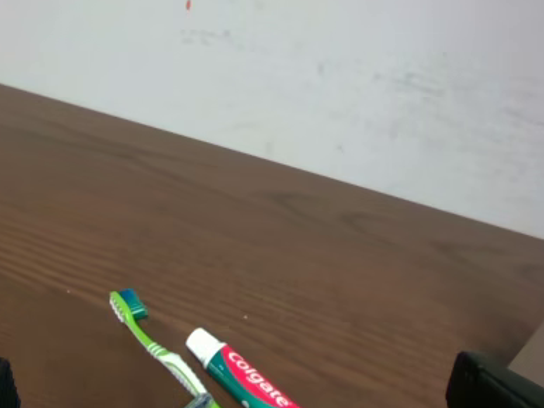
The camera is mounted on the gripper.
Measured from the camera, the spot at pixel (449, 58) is 548 millimeters away.
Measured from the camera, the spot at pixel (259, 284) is 396 millimeters away.
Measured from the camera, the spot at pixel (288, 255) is 447 millimeters away.
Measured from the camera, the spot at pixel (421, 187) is 623 millimeters away.
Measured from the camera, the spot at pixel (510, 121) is 573 millimeters away.
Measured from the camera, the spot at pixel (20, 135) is 514 millimeters away.
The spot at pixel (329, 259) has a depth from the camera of 459 millimeters.
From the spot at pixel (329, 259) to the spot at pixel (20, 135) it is 384 millimeters.
